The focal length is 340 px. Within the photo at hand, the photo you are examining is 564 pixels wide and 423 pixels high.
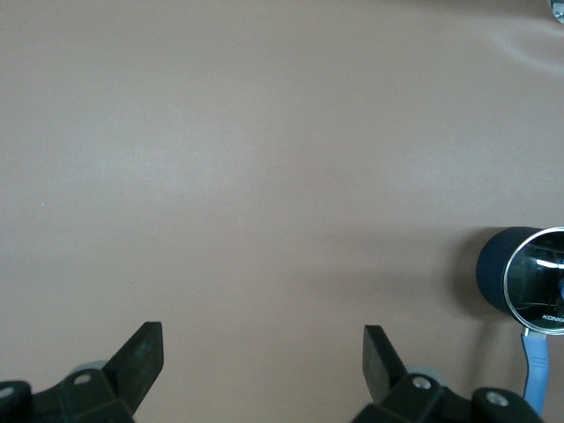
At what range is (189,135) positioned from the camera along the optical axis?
597 mm

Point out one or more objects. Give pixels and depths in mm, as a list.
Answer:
- pot [492, 272]: 567 mm

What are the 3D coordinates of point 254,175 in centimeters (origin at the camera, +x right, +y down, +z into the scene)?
(-5.4, -6.9, 60.2)

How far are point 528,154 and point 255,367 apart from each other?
24.62 inches

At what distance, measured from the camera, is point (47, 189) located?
1.965 ft

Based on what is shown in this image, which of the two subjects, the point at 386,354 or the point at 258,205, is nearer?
the point at 386,354

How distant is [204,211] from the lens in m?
0.605

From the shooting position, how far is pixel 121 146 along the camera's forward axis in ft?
1.958

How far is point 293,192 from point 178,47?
321 millimetres

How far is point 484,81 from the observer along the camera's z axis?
1.966ft

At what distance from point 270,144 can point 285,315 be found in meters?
0.308

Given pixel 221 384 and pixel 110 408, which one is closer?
pixel 110 408

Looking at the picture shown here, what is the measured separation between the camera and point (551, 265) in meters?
0.590

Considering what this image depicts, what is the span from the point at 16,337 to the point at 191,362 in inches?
12.56

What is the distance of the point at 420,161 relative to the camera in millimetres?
605

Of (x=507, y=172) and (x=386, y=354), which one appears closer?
(x=386, y=354)

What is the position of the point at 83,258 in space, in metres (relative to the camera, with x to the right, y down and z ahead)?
(-0.361, 0.078, 0.607)

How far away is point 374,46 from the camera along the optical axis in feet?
1.946
